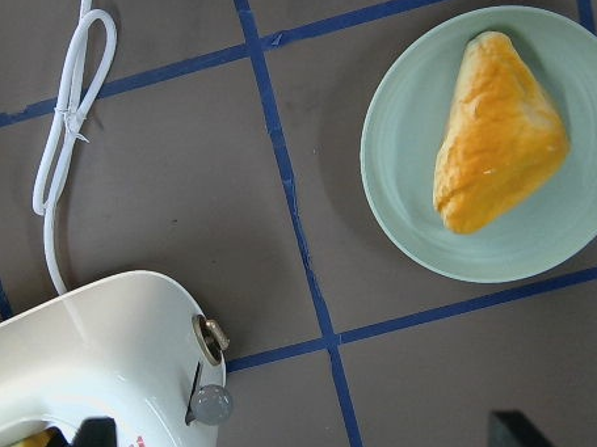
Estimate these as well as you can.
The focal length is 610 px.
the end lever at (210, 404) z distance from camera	0.350 m
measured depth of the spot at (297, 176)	0.466 m
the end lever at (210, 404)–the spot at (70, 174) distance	0.214 m
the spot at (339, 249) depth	0.483 m
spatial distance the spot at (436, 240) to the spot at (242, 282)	0.155 m
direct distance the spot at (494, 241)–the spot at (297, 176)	0.161 m
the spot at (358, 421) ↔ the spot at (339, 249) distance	0.153 m
